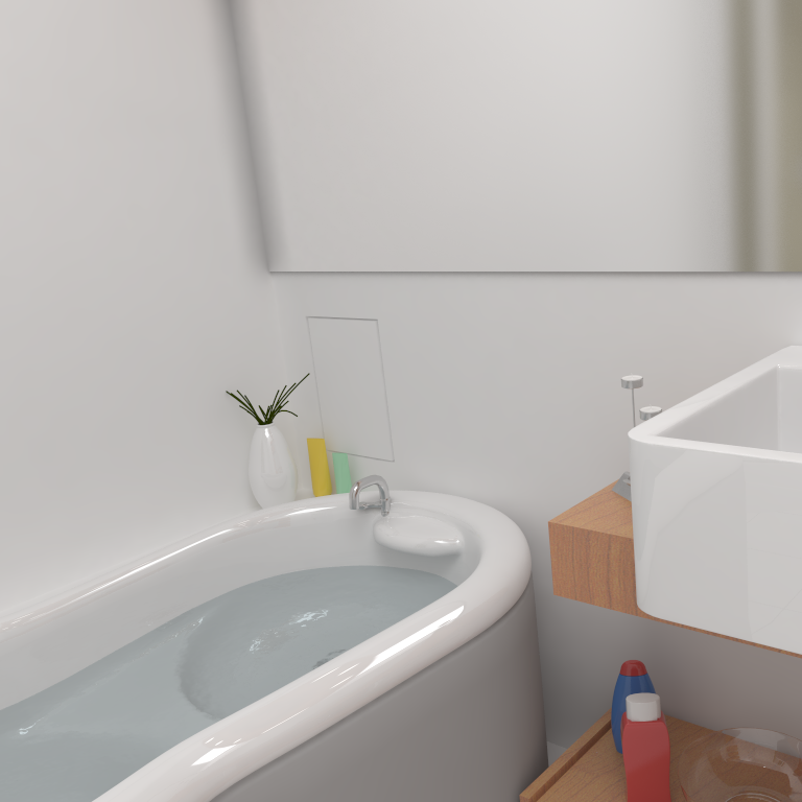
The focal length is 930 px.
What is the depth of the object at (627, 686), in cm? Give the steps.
Edges: (644, 664), (616, 749)
Actual span ≈ 16.4 cm
Apparent span = √((644 - 616)² + (749 - 664)²) = 89 px
Distance from the camera = focal length · actual span / apparent span = 930 · 16.4 / 89 = 171.4 cm
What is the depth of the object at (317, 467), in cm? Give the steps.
Edges: (315, 437), (323, 496)
Actual span ≈ 14.3 cm
Apparent span = √((323 - 315)² + (496 - 437)²) = 60 px
Distance from the camera = focal length · actual span / apparent span = 930 · 14.3 / 60 = 221.7 cm
